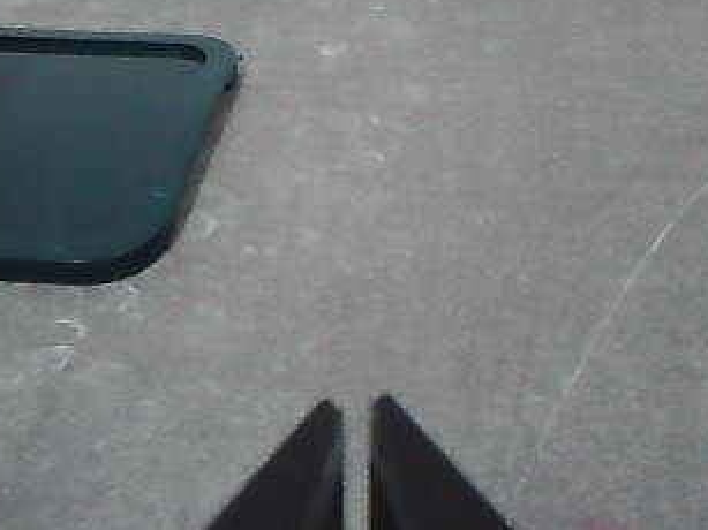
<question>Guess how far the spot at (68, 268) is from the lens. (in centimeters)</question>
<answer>About 32.7 centimeters</answer>
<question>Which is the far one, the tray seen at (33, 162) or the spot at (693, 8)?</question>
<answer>The spot at (693, 8)</answer>
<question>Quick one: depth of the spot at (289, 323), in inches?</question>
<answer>About 12.4 inches</answer>
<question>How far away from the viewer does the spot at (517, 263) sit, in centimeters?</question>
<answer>About 33.8 centimeters</answer>
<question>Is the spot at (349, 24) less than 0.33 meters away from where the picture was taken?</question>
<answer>No</answer>
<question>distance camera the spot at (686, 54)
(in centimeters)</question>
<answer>About 45.6 centimeters</answer>
